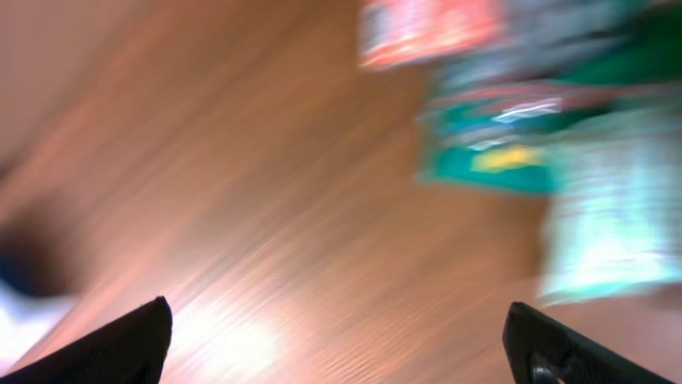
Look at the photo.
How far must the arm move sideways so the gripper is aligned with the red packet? Right by 5.5 cm
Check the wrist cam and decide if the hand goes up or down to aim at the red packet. Up
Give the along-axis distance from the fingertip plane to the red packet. 20.2 cm
